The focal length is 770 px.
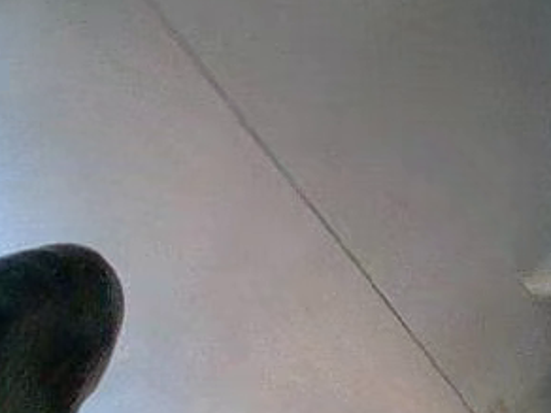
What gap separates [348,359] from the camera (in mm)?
660

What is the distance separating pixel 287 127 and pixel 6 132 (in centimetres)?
24.6

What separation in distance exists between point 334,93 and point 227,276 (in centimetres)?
18.9

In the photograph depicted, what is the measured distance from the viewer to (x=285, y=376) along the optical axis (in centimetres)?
65.5

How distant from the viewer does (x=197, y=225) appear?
2.180 feet

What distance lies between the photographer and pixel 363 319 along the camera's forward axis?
665 millimetres

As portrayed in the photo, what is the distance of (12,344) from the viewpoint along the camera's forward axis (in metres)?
0.072

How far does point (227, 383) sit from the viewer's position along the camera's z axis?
25.69 inches

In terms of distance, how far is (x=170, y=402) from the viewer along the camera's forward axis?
0.647 metres

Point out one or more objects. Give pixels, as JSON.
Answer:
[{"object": "tiled floor", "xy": [300, 42]}]

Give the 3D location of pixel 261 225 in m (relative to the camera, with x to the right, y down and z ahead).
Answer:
(-0.012, 0.017, 0.668)

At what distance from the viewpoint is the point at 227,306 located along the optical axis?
0.659m

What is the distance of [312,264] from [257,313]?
64 millimetres

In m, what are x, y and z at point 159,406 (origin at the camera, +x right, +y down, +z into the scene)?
(-0.098, 0.169, 0.647)

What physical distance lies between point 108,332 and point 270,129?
579 mm
